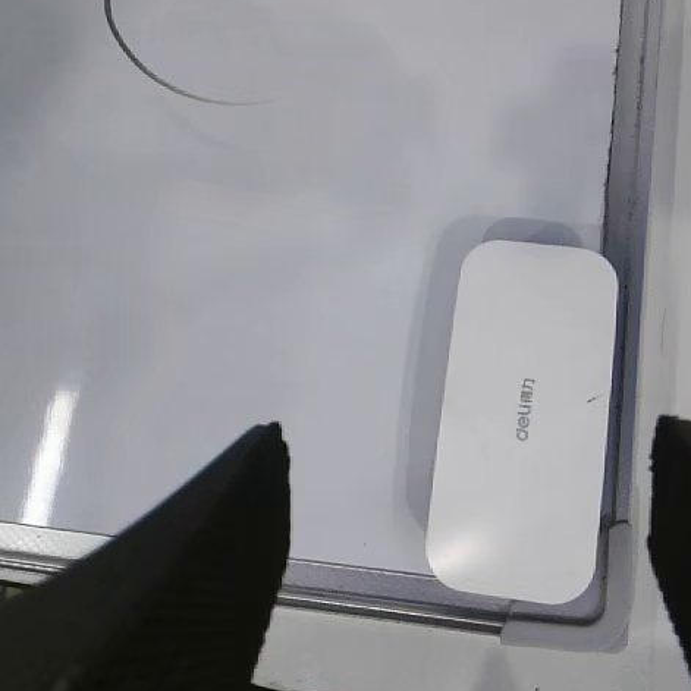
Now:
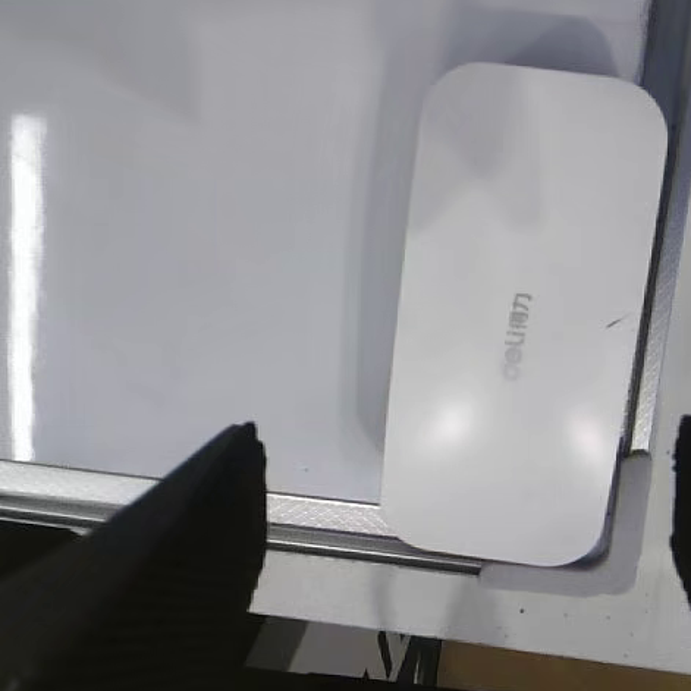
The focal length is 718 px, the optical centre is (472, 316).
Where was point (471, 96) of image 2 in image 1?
[492, 259]
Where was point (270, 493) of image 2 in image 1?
[332, 566]
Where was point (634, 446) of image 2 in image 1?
[618, 517]
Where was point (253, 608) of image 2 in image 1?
[306, 683]
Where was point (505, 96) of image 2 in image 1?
[514, 259]
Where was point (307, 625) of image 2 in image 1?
out of view
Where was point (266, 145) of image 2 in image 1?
[353, 302]
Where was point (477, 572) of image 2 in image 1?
[499, 631]
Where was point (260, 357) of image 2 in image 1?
[335, 452]
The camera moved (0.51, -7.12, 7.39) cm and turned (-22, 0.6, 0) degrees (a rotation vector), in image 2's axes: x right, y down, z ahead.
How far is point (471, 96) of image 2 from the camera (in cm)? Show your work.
Match in image 1: (492, 259)
Lens distortion: small
Corrected for the turn = (492, 259) rotated by (22, -0.6, 0) degrees = (486, -43)
Shift in y = -43 - 96 = -139 px
Pixels from centre = -43 - 316 = -359 px
Depth = (focal length * move down - pixels from centre * move ahead) / shift = (718 * (-7.12) - (-359) * 7.39) / (-139) = (-5112.16 - (-2653.01)) / (-139) = -2459.15 / (-139) = 17.7 cm
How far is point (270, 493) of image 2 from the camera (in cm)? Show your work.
Match in image 1: (332, 566)
Lens distortion: small
Corrected for the turn = (332, 566) rotated by (22, -0.6, 0) degrees = (332, 281)
Shift in y = 281 - 493 = -212 px
Pixels from centre = 281 - 316 = -35 px
Depth = (focal length * move down - pixels from centre * move ahead) / shift = (718 * (-7.12) - (-35) * 7.39) / (-212) = (-5112.16 - (-258.65)) / (-212) = -4853.51 / (-212) = 22.9 cm
